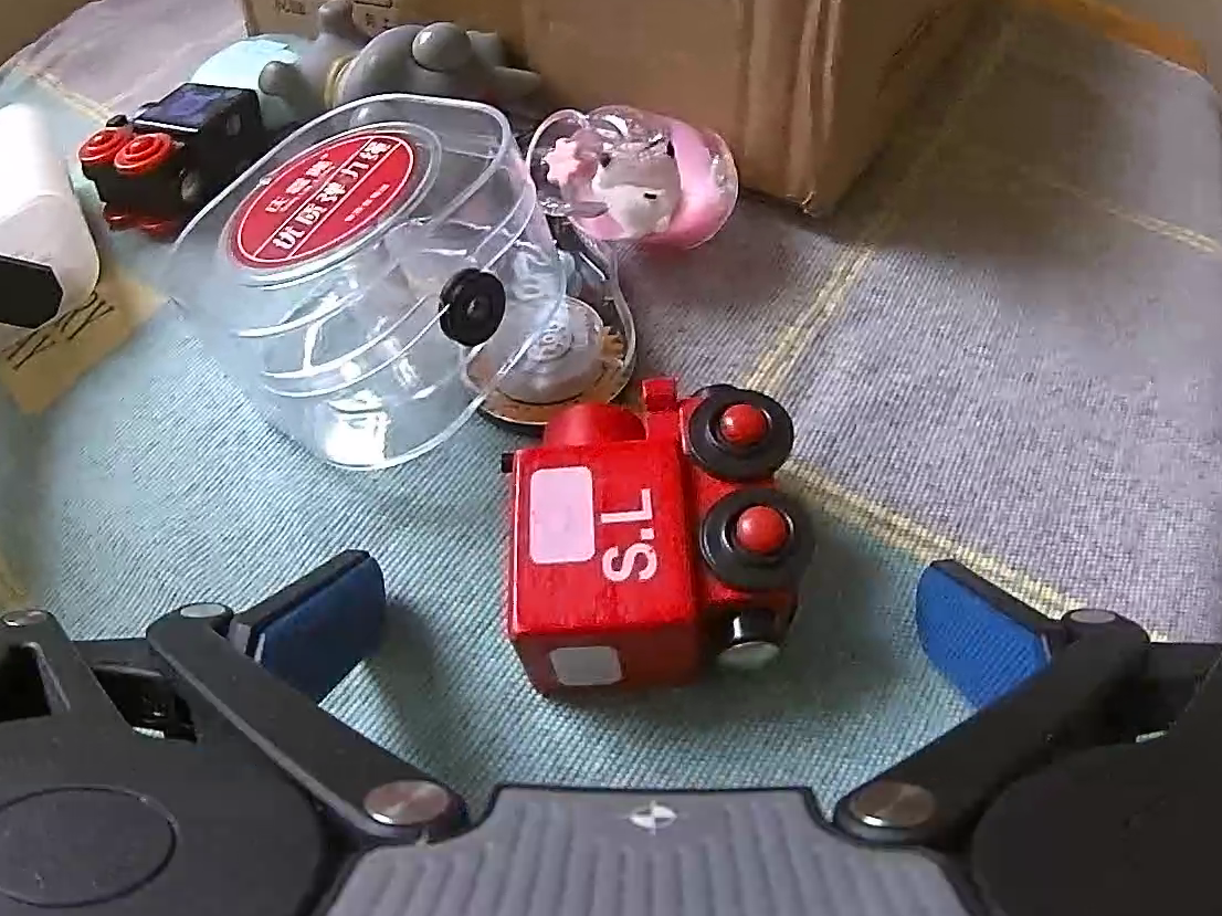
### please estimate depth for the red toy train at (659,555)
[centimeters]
It's about 12.3cm away.

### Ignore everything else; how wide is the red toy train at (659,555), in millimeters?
Best guess: 46mm.

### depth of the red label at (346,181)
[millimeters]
The camera is 157mm from the red label at (346,181).

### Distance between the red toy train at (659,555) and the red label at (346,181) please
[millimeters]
Straight line: 98mm.

